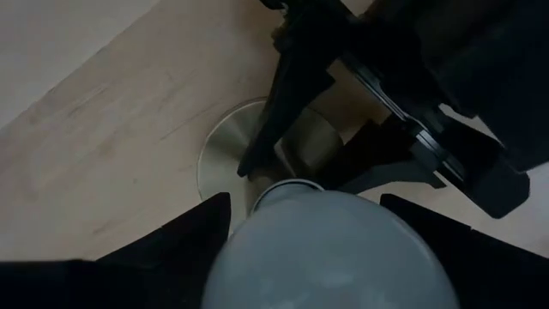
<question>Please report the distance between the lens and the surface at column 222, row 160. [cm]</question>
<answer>19.5 cm</answer>
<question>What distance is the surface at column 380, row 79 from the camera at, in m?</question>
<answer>0.140 m</answer>
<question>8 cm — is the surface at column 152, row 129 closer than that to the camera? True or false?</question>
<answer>false</answer>
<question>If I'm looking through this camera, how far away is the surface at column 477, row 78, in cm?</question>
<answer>8.5 cm</answer>
